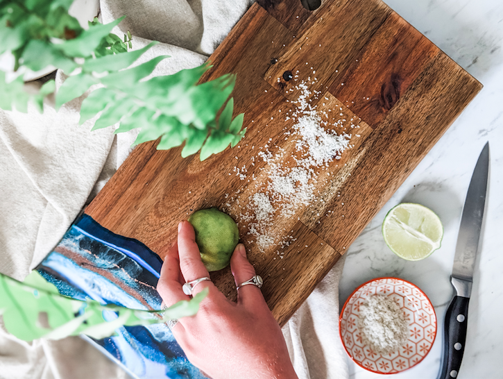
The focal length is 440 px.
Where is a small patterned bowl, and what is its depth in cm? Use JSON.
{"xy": [411, 314], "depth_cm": 40.8}
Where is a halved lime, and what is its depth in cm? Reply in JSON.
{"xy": [412, 231], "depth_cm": 39.2}
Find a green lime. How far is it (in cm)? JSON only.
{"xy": [214, 237], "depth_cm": 35.5}
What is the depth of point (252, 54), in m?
0.373
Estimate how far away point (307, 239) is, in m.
0.377
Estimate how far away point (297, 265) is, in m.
0.377
